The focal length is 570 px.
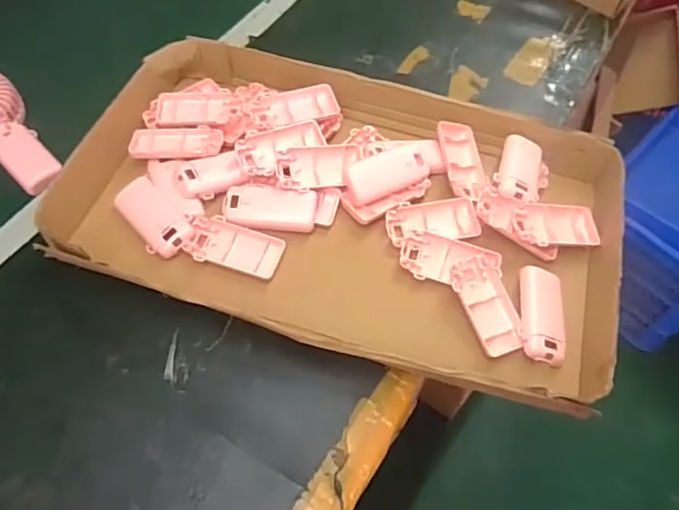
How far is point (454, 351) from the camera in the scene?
0.519m

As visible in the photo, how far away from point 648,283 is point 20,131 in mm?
1196

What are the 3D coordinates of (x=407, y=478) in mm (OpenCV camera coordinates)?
(136, 444, 1130)

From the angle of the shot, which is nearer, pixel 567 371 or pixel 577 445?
pixel 567 371

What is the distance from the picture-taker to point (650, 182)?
1284 mm

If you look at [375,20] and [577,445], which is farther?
[577,445]

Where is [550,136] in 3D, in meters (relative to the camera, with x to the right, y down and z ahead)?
(0.234, -0.132, 0.629)

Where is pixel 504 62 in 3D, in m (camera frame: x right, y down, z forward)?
(0.218, -0.254, 0.749)

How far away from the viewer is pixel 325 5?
0.792 metres

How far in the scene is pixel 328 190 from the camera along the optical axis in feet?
1.977

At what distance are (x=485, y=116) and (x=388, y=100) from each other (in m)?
0.112

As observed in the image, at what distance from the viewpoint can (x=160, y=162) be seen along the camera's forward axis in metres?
0.600

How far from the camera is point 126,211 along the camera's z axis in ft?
1.859

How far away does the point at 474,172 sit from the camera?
2.055 ft

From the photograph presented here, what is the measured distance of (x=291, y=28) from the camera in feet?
2.491

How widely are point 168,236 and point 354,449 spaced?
26.3 centimetres

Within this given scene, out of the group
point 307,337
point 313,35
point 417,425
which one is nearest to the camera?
point 307,337

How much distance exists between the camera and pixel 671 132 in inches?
50.98

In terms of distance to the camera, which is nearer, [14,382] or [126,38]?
[14,382]

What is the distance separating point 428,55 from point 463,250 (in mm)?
315

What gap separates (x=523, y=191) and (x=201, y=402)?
14.65 inches

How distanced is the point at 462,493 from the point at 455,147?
2.481ft

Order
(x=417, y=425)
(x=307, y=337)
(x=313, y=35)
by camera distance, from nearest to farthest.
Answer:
(x=307, y=337) < (x=313, y=35) < (x=417, y=425)
